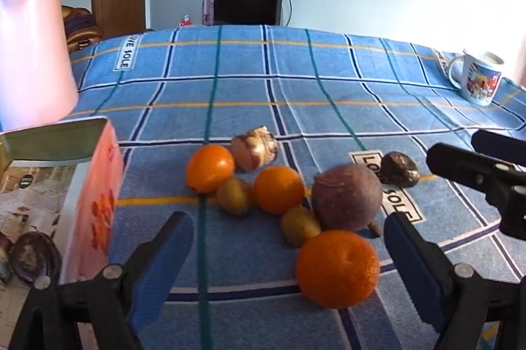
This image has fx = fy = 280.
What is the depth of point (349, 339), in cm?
11.8
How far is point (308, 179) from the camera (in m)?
0.227
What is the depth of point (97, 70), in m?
0.361
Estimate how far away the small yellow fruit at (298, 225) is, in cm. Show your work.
Real size ≈ 2.3 cm
Endpoints: (284, 236), (314, 214)
Size in the image = √((314 − 284)² + (236 − 214)²) = 37 px
Distance from the camera = focal length × real size / size in the image = 280 × 2.3 / 37 = 17.4 cm
